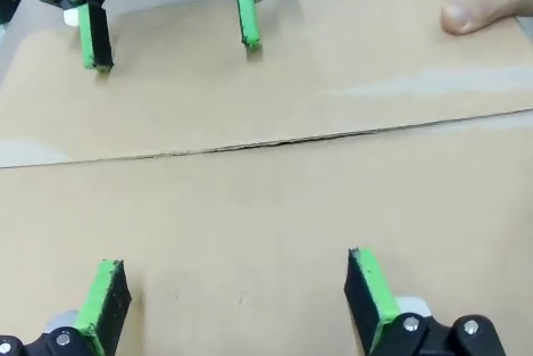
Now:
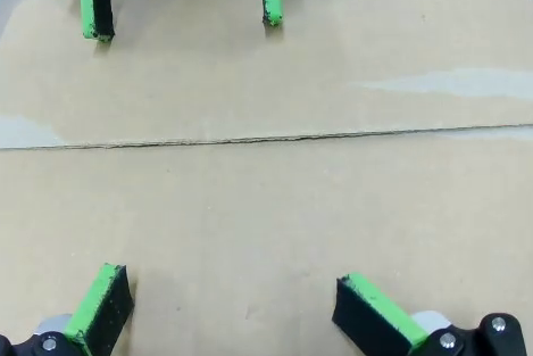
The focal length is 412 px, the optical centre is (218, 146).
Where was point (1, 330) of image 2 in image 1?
[12, 332]
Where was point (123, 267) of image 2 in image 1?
[120, 262]
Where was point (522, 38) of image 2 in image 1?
[492, 36]
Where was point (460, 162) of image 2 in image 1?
[436, 153]
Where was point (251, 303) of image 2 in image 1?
[245, 292]
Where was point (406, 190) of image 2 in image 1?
[385, 182]
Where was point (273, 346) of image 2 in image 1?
[267, 331]
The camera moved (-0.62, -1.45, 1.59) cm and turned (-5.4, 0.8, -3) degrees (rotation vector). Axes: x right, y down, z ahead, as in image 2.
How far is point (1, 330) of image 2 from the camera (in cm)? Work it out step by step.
Match in image 1: (12, 332)
Lens distortion: too large to triangulate
Depth ≈ 14.8 cm
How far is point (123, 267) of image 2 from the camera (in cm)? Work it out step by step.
Match in image 1: (120, 262)
Lens distortion: too large to triangulate
Depth ≈ 13.9 cm
